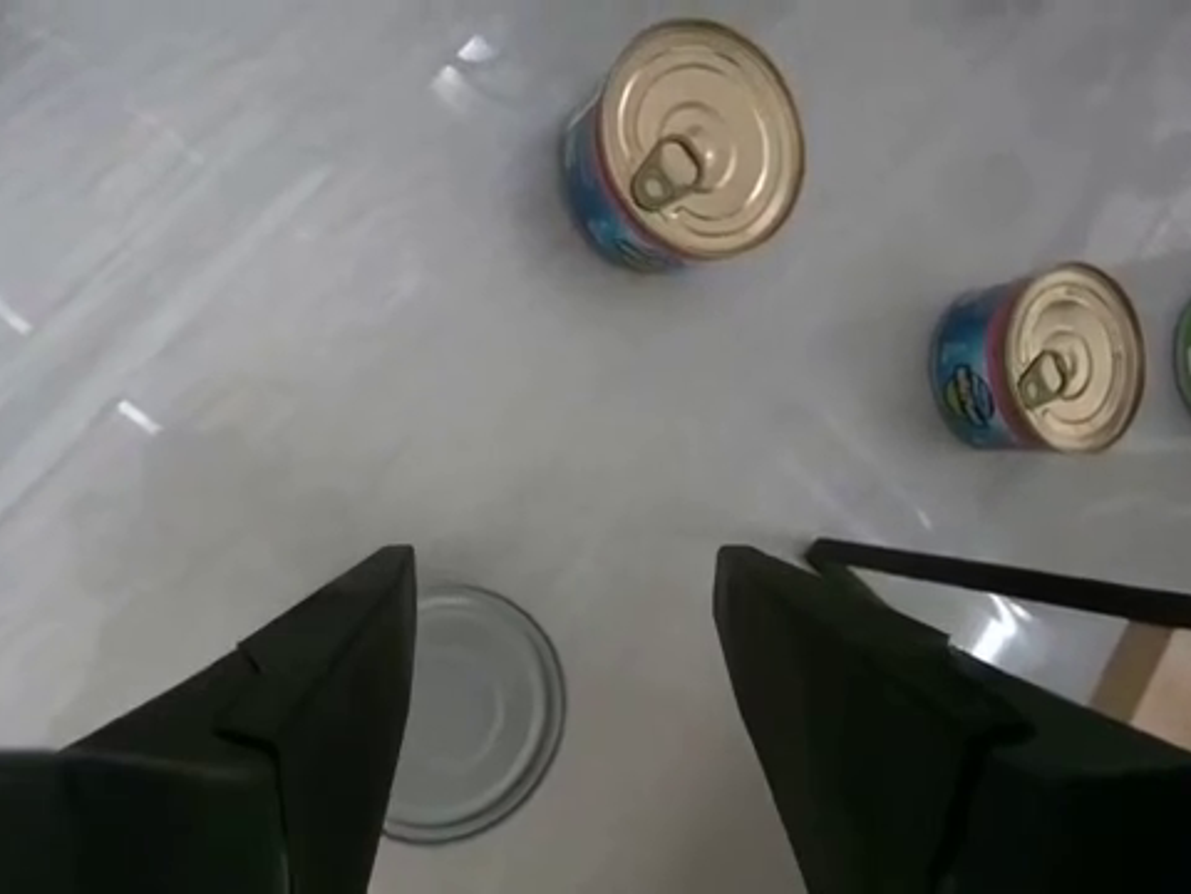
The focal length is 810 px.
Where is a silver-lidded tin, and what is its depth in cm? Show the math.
Position in the image: (467, 708)
Endpoints: (465, 837), (501, 596)
Apparent size = √((501 - 465)² + (837 - 596)²) = 244 px
True size ≈ 8.1 cm
Distance from the camera = focal length · true size / apparent size = 810 · 8.1 / 244 = 26.9 cm
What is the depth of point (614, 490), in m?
0.325
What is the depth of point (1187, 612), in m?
0.210
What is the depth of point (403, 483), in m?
0.296
